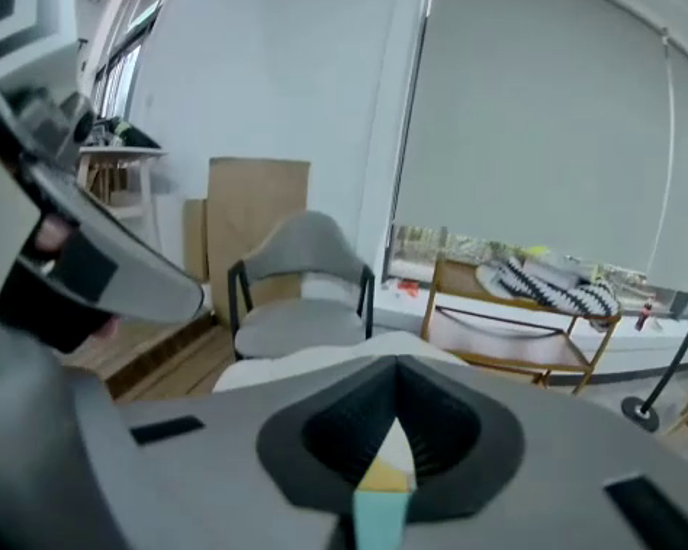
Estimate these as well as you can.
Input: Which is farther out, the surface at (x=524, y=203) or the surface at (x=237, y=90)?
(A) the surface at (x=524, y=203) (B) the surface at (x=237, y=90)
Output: B
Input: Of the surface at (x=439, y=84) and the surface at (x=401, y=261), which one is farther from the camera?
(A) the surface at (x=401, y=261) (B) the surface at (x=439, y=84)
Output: A
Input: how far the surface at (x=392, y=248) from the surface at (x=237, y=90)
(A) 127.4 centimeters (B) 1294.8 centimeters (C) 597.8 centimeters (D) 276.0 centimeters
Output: A
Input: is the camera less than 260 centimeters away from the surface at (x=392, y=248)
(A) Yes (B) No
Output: A
